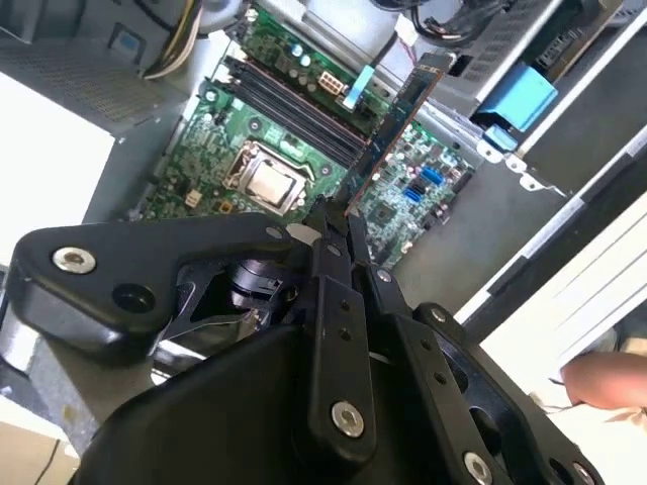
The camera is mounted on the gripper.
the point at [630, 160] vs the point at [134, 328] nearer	the point at [134, 328]
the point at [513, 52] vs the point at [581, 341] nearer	the point at [513, 52]
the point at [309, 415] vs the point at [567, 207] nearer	the point at [309, 415]
